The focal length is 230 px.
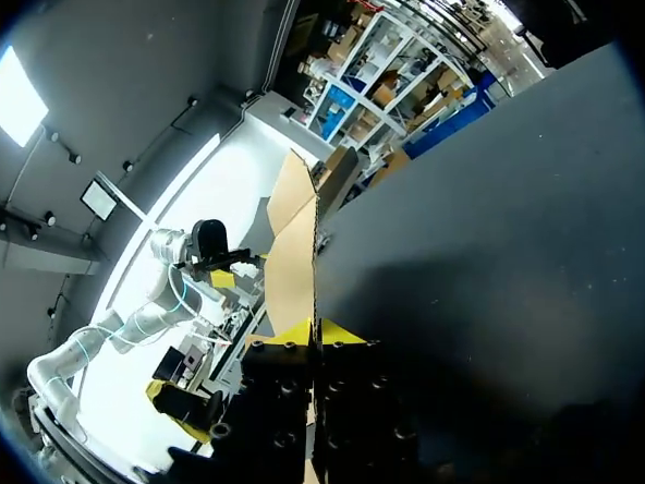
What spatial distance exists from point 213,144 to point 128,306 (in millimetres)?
2833

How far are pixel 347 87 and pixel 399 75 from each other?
669mm

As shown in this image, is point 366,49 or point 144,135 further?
point 144,135

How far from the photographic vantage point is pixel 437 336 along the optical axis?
15.3 centimetres

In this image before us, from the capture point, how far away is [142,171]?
264.0 centimetres

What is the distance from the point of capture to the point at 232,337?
1321mm

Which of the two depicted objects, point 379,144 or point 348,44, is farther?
point 379,144

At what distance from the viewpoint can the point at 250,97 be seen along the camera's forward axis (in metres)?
3.271

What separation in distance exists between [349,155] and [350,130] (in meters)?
1.084

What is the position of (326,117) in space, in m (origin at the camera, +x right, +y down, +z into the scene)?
(0.067, -1.932, 3.191)

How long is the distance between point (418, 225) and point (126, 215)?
3.832 m

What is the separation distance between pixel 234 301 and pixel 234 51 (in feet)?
11.351

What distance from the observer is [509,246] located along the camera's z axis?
5.32 inches

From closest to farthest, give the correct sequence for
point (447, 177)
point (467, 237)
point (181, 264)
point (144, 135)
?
point (467, 237) < point (447, 177) < point (181, 264) < point (144, 135)

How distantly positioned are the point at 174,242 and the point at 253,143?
11.736 ft

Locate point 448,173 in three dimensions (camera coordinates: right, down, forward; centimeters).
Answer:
(18.1, -9.7, 28.4)

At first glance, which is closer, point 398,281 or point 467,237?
point 467,237

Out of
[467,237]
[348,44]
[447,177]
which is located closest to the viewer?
[467,237]

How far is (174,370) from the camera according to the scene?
2.377 meters

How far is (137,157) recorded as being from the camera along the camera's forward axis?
2.529 meters

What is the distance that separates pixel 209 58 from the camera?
2285mm

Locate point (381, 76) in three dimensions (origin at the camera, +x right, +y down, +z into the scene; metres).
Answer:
(0.705, -1.921, 2.109)

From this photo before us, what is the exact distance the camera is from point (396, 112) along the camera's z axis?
247.9 centimetres
